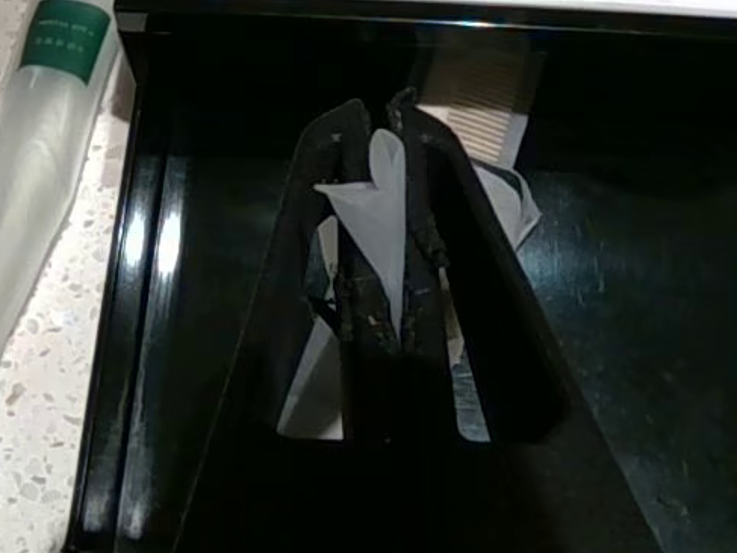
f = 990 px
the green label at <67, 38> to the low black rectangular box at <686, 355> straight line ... 20.9 cm
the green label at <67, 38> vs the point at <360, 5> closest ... the point at <360, 5>
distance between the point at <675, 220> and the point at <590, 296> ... 3.5 cm
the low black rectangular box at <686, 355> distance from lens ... 28.0 cm
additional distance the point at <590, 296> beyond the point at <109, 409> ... 3.7 cm
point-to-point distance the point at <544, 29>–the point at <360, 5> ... 4.8 cm
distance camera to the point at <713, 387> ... 27.8 cm
